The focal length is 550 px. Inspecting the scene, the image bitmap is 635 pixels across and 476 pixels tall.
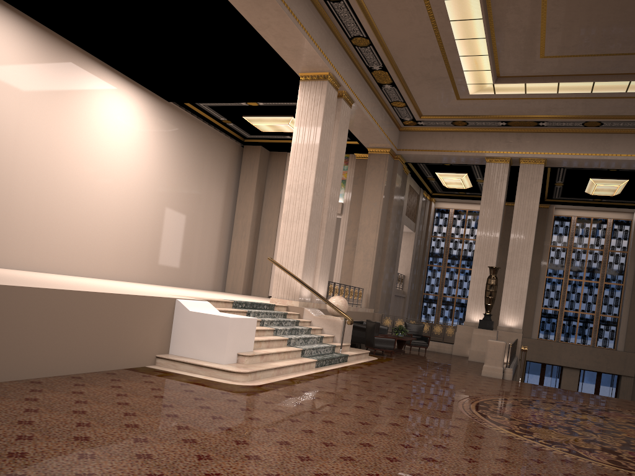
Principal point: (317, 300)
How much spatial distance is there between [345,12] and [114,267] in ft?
28.4

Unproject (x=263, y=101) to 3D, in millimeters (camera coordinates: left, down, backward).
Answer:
(1463, -5440, -14901)

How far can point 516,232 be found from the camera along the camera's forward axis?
16.9m

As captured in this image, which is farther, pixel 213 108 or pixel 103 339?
pixel 213 108

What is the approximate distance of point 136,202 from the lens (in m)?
15.3

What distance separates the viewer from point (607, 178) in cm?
1839

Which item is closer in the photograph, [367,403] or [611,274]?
[367,403]

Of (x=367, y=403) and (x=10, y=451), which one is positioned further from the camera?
(x=367, y=403)

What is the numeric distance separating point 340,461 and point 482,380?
766 centimetres

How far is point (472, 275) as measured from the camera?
17.4 metres

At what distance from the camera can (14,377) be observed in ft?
18.3

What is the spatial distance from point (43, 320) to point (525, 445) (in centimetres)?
525

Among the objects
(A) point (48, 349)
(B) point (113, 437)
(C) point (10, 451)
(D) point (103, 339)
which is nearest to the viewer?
(C) point (10, 451)

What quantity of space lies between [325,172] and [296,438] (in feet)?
30.6

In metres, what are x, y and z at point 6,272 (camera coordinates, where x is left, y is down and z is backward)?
(5.37, -0.49, -9.43)

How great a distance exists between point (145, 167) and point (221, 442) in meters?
12.8

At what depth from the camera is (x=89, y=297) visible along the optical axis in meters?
6.38

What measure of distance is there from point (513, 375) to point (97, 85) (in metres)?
12.4

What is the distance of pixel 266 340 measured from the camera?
9.01 metres

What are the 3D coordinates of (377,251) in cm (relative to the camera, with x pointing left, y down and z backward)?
(-197, -162, -1798)

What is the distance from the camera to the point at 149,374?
22.7ft

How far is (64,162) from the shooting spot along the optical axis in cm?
1290

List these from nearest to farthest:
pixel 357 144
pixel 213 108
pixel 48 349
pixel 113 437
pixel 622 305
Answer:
pixel 113 437 → pixel 48 349 → pixel 213 108 → pixel 357 144 → pixel 622 305
